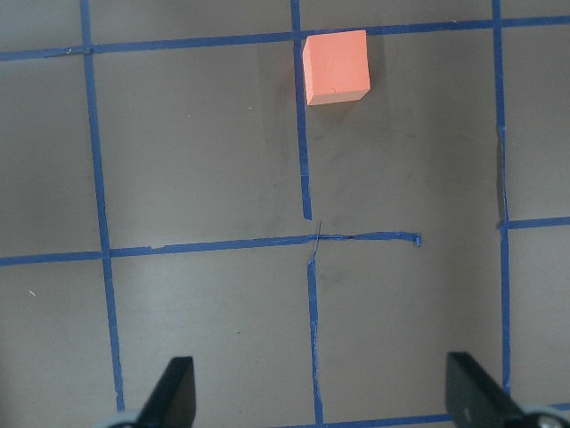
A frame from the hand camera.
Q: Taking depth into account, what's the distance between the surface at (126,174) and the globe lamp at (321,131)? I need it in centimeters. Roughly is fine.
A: Can't see any globe lamp.
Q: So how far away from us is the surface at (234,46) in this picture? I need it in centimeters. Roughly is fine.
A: 48 cm.
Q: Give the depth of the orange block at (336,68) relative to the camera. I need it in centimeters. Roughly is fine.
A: 43 cm.
